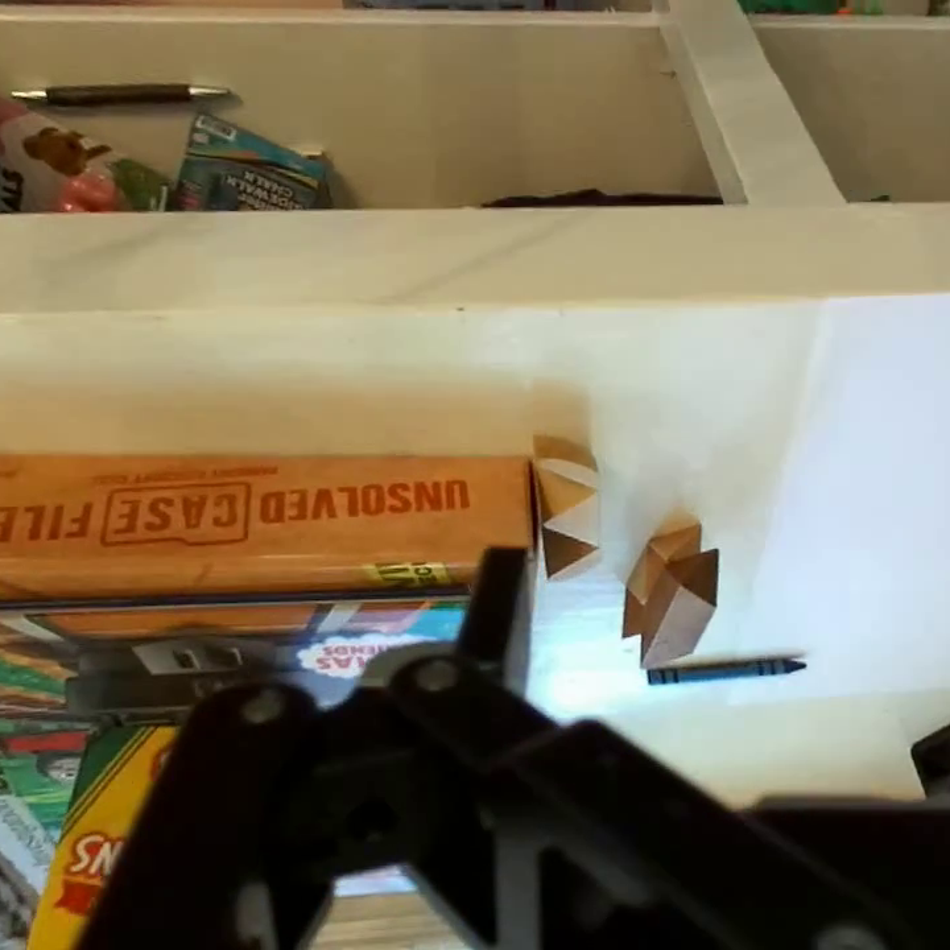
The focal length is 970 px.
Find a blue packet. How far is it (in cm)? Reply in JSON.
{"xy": [247, 164], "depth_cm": 66.6}
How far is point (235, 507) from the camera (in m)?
0.347
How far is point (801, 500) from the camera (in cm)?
42.5
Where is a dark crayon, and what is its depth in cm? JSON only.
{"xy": [727, 672], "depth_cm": 51.5}
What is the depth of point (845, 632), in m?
0.504
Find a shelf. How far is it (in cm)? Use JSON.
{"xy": [465, 120], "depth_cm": 69.2}
